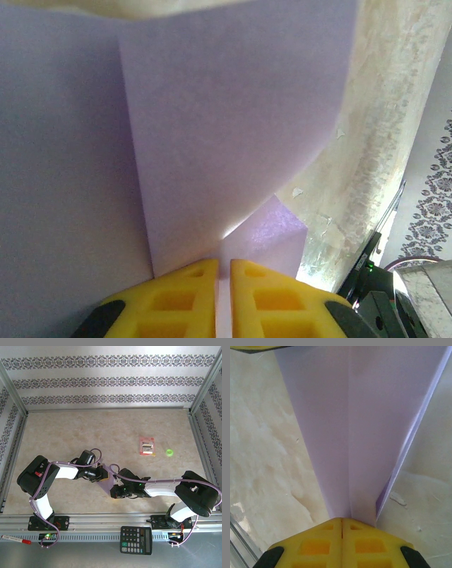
Q: If I'm looking through this camera, how far away is the point at (23, 223)? A rough figure will do. Use a full sentence.
A: The camera sees the point at (23, 223) at a depth of 47 mm.
Q: For this photo, is the point at (285, 154) or the point at (140, 279) closer to the camera? Use a full sentence.
A: In this photo, of the point at (285, 154) and the point at (140, 279), the one closer to the camera is the point at (140, 279).
Q: quick check: the point at (424, 71) or the paper located at (233, 113) closer to cam? Use a full sentence.
A: From the camera's viewpoint, the closer of the point at (424, 71) and the paper located at (233, 113) is the paper located at (233, 113).
Q: Distance of the point at (96, 74) from the lens? A rough figure will do. Use a full sentence.
A: Looking through the camera, the point at (96, 74) is about 49 mm away.
Q: What is the distance between the camera and the point at (152, 233)? A rough figure will do. Tell me briefly.
A: The point at (152, 233) sits 70 mm from the camera.
